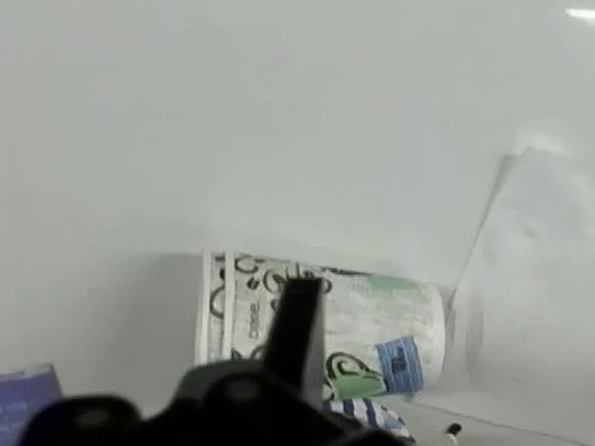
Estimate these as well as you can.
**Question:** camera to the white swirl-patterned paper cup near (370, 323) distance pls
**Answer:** About 42.4 centimetres.

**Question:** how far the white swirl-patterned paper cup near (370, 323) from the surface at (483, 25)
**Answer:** My estimate is 16.3 centimetres.

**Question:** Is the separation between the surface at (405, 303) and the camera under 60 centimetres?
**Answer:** yes

